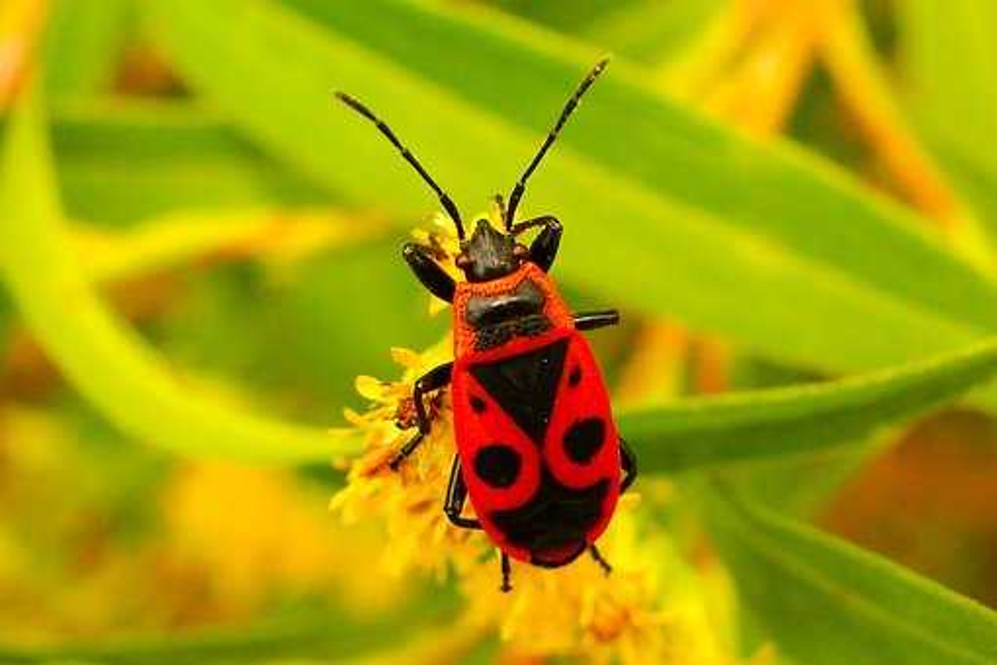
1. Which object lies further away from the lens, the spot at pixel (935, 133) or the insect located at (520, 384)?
spot at pixel (935, 133)
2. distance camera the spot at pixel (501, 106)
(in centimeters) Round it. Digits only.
9
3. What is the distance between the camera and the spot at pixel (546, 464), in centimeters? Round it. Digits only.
7
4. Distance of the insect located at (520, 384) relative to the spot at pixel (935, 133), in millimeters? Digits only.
28
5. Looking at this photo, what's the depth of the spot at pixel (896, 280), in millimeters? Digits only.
82
